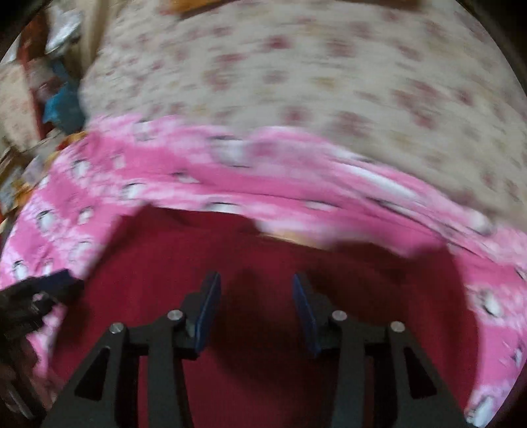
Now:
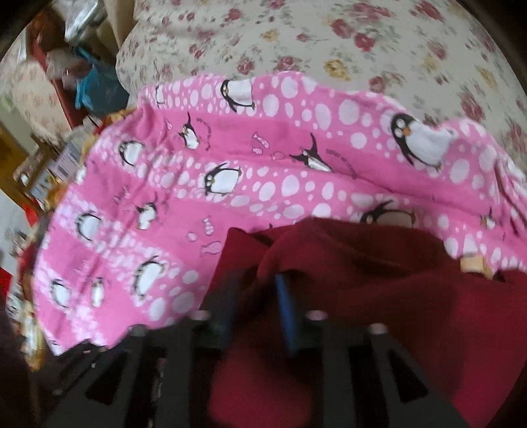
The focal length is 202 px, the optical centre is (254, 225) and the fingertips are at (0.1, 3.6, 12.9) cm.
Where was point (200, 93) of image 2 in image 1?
[128, 127]
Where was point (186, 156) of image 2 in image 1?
[115, 173]
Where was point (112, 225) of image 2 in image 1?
[62, 221]
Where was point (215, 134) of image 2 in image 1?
[134, 159]
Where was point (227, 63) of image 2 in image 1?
[148, 104]
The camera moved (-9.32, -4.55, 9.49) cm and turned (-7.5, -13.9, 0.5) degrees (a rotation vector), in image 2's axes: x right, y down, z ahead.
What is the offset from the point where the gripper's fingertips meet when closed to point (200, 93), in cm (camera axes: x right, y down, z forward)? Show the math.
Match in image 1: (128, 127)
Lens distortion: too large to triangulate
Depth by eye ≈ 22.3 cm
Right of the camera ≈ -7.3 cm
Down from the camera ≈ -17.7 cm
Offset = (right, down, depth) − fingertips = (-7.3, -17.7, 22.3) − (0.1, 3.6, 12.9) = (-7.4, -21.3, 9.4) cm
Between the fingers? no
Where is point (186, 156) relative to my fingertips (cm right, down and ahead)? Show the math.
Match in image 1: (115, 173)
Lens distortion: too large to triangulate
Depth by eye ≈ 26.5 cm
Right of the camera ≈ -9.7 cm
Down from the camera ≈ -9.8 cm
Offset = (right, down, depth) − fingertips = (-9.7, -9.8, 26.5) − (0.1, 3.6, 12.9) = (-9.8, -13.4, 13.6) cm
Between the fingers? no
